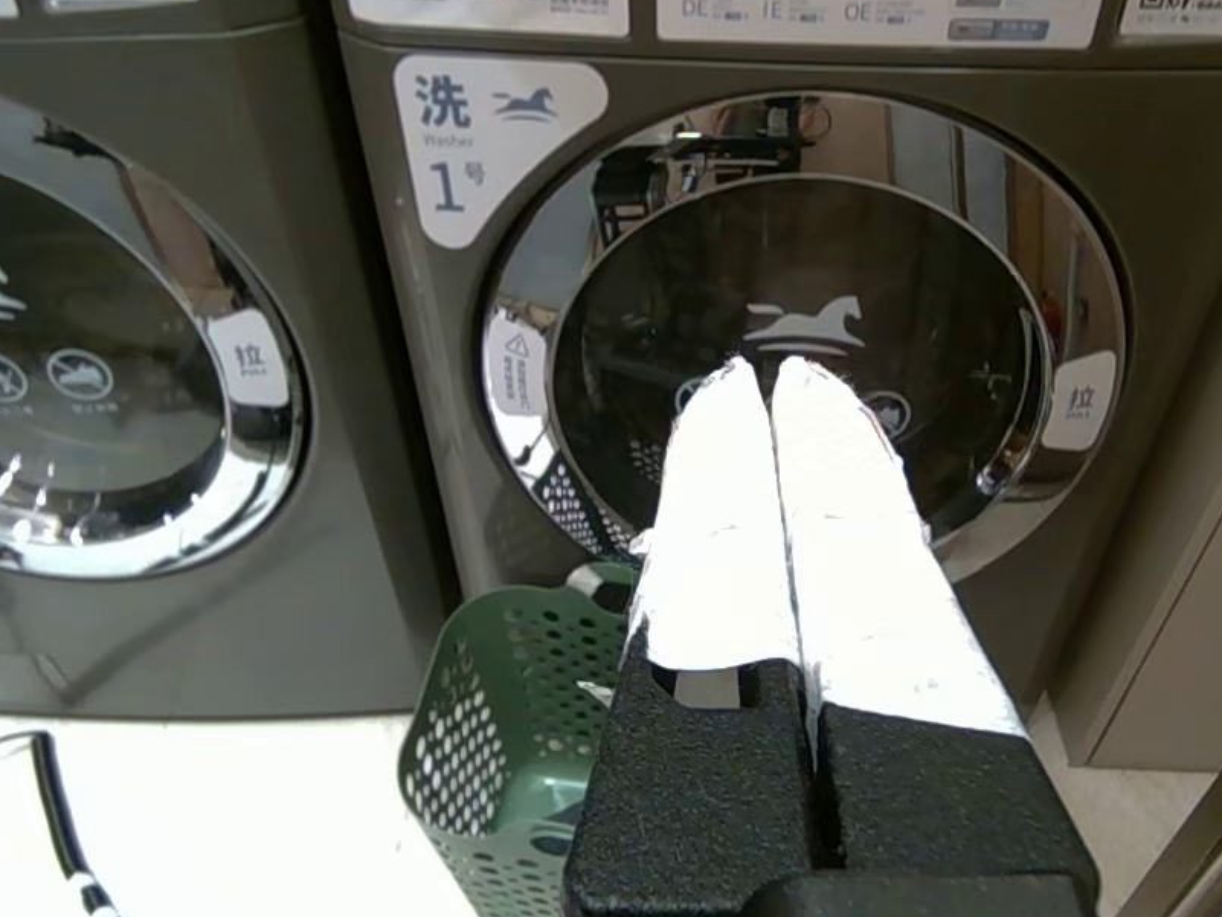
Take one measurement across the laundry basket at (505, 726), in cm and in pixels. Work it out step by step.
Physical span ≈ 29.7 cm
Edges: (468, 901), (535, 587)
Span in pixels = √((535 - 468)² + (901 - 587)²) = 321 px
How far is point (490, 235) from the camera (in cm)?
74.9
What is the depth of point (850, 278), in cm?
75.9
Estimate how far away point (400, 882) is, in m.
1.100
